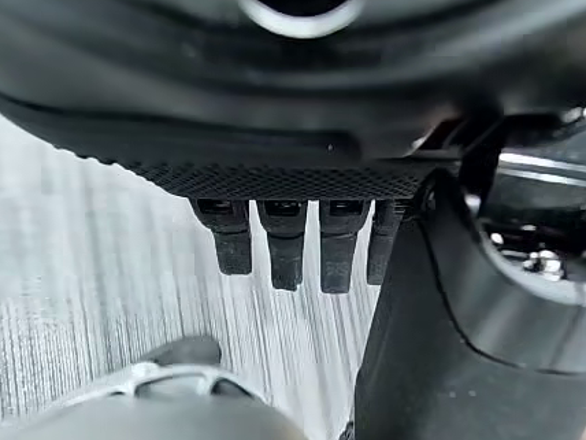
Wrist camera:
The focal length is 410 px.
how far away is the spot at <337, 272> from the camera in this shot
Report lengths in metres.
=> about 0.168 metres
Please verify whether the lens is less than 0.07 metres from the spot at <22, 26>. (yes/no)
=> yes
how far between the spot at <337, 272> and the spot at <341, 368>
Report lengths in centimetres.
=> about 50.2 centimetres
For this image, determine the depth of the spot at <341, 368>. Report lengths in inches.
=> about 24.5 inches
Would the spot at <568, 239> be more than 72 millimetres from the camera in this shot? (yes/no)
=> no
